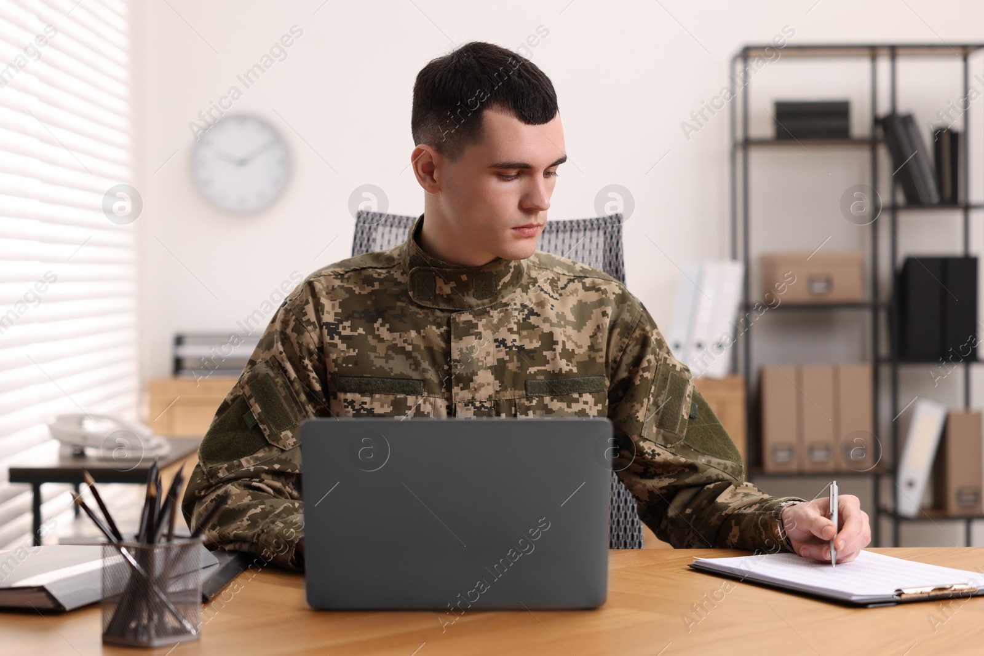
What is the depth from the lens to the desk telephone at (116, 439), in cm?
212.5
